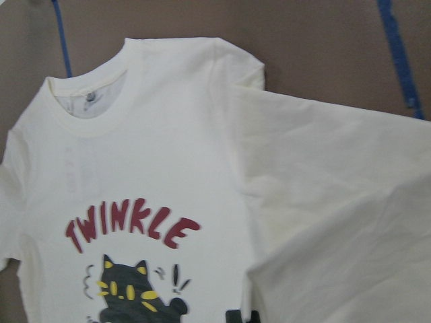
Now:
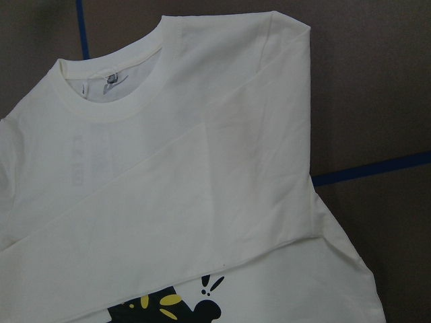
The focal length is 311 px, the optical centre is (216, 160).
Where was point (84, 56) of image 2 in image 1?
[67, 73]
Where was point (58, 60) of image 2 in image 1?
[47, 78]
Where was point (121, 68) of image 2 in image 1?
[96, 87]
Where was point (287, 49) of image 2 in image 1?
[230, 74]
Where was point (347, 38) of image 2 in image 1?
[283, 63]
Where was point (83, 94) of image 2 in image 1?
[69, 110]
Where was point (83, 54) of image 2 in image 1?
[66, 71]
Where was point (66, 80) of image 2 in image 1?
[55, 97]
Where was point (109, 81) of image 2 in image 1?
[88, 99]
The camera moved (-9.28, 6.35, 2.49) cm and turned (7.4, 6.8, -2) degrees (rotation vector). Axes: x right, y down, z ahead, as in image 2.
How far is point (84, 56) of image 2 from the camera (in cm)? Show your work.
Match in image 1: (67, 73)
Lens distortion: small
With the camera's turn undone = (67, 73) rotated by (-7.4, -6.8, 2) degrees = (27, 105)
Disparity in x = 27 - 84 = -57 px
Pixels from centre = 27 - 216 = -189 px
Depth = (focal length × move right - pixels from centre × move ahead) / disparity = (311 × (-9.28) - (-189) × 2.49) / (-57) = (-2886.08 - (-470.61)) / (-57) = -2415.47 / (-57) = 42.4 cm
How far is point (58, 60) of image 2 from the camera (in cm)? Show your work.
Match in image 1: (47, 78)
Lens distortion: small
With the camera's turn undone = (47, 78) rotated by (-7.4, -6.8, 2) degrees = (4, 109)
Disparity in x = 4 - 58 = -54 px
Pixels from centre = 4 - 216 = -212 px
Depth = (focal length × move right - pixels from centre × move ahead) / disparity = (311 × (-9.28) - (-212) × 2.49) / (-54) = (-2886.08 - (-527.88)) / (-54) = -2358.2 / (-54) = 43.7 cm
